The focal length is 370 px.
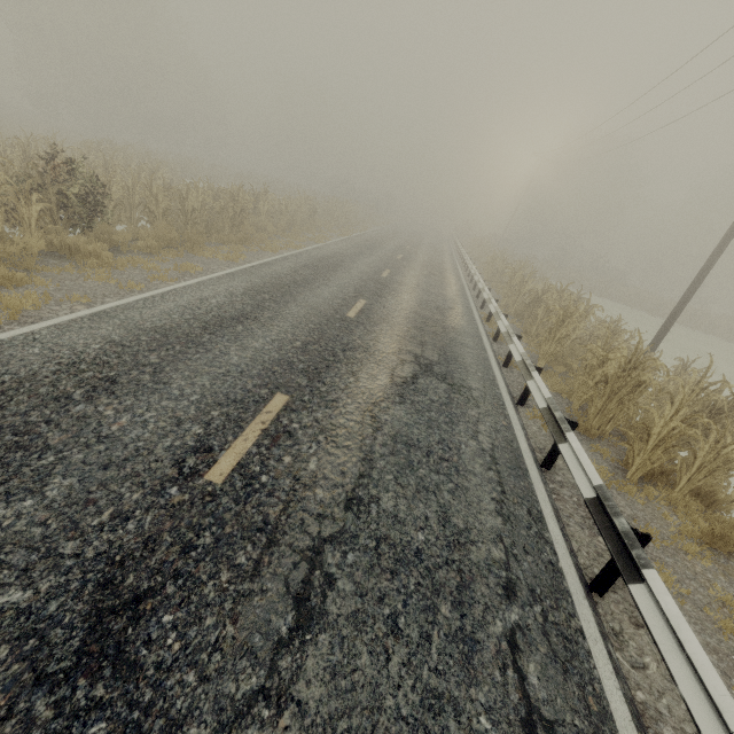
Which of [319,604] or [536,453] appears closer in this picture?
[319,604]

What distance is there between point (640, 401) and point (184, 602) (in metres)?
10.4

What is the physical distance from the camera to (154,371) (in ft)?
15.6

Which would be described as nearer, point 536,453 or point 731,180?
point 536,453

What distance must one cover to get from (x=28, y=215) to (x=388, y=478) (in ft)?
29.8

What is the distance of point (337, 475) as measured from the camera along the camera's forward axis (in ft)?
12.9

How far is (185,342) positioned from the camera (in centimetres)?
564

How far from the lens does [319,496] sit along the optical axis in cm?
361

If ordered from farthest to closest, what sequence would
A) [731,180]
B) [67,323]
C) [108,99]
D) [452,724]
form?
[731,180]
[108,99]
[67,323]
[452,724]

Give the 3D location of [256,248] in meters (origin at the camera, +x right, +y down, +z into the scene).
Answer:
(-4.20, -4.50, 13.91)

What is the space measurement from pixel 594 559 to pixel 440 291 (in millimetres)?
11629

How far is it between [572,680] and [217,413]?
408cm

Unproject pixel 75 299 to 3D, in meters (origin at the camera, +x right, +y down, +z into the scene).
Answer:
(-5.05, -1.16, 6.35)

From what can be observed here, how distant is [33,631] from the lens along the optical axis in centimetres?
213

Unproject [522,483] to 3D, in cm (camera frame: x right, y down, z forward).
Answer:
(205, 154, 484)

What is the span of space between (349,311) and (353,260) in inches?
277

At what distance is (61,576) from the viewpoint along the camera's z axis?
242cm

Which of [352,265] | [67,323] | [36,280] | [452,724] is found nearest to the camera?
[452,724]

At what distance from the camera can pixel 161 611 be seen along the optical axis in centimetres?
238

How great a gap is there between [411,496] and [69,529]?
2965 mm

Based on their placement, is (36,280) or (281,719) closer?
(281,719)
